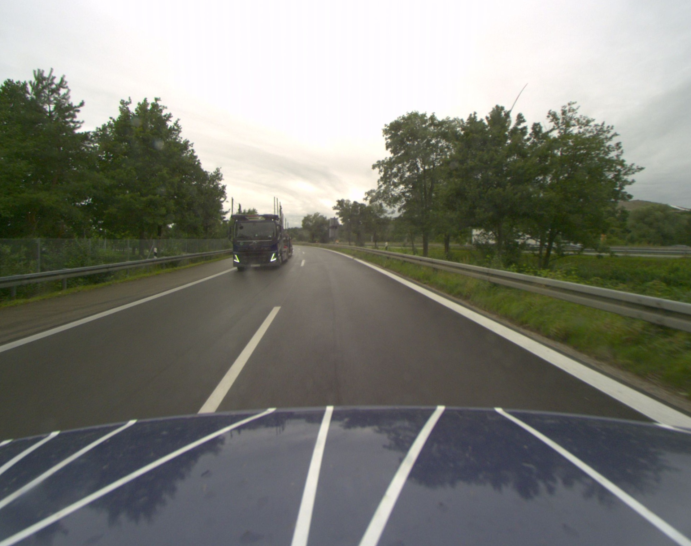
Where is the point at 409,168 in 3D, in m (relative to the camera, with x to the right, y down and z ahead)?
(6.05, -10.01, 30.76)

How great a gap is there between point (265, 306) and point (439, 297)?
15.4 ft

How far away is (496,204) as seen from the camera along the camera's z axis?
48.5 feet

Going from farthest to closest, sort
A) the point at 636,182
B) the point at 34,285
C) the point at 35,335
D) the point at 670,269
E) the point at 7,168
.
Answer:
the point at 670,269
the point at 636,182
the point at 7,168
the point at 34,285
the point at 35,335

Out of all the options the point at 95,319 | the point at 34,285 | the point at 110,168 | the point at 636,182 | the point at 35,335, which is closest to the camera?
the point at 35,335

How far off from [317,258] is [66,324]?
20116 millimetres

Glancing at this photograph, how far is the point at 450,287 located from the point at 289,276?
24.9ft

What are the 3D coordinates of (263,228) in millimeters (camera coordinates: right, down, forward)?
(-4864, -2636, 18982)

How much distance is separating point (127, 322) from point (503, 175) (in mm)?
15412

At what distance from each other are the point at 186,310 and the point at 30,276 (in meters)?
6.03

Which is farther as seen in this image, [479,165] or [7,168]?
[479,165]

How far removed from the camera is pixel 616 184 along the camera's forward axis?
60.6ft

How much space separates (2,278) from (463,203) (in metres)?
17.6

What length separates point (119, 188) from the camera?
22.2 m

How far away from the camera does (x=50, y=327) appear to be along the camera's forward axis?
690cm

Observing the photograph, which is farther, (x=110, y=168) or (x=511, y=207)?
(x=110, y=168)

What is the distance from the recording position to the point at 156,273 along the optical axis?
58.6 feet

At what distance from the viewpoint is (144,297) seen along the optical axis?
10.4 metres

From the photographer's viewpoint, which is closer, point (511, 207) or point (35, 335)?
point (35, 335)

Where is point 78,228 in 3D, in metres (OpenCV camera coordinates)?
(-17.12, -2.84, 20.02)

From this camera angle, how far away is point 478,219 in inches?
581

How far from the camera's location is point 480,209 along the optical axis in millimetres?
14996

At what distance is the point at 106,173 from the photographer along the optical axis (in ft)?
82.8
